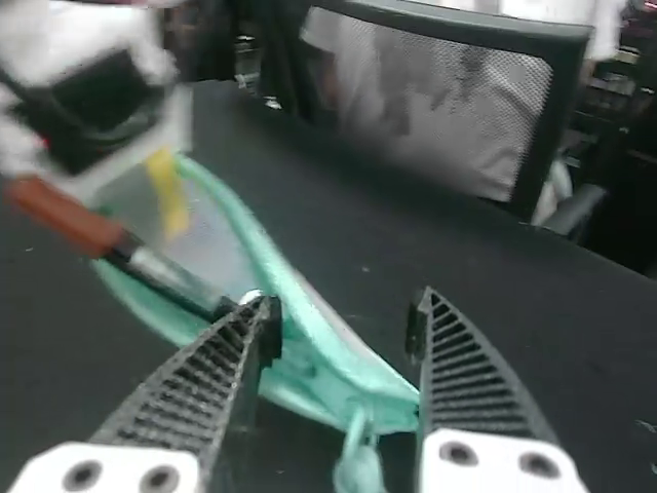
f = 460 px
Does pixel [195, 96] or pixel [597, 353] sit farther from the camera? pixel [195, 96]
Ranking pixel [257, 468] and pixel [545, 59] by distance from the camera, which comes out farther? pixel [545, 59]
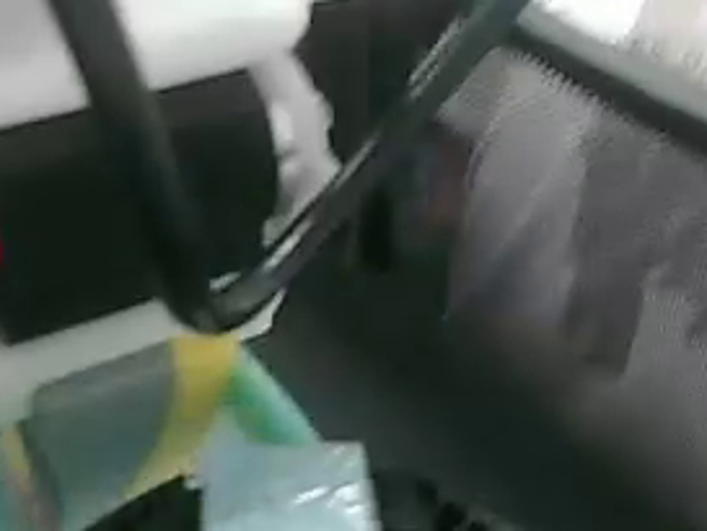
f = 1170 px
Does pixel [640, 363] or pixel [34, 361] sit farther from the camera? pixel [640, 363]
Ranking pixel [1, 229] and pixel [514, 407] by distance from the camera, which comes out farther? pixel [514, 407]
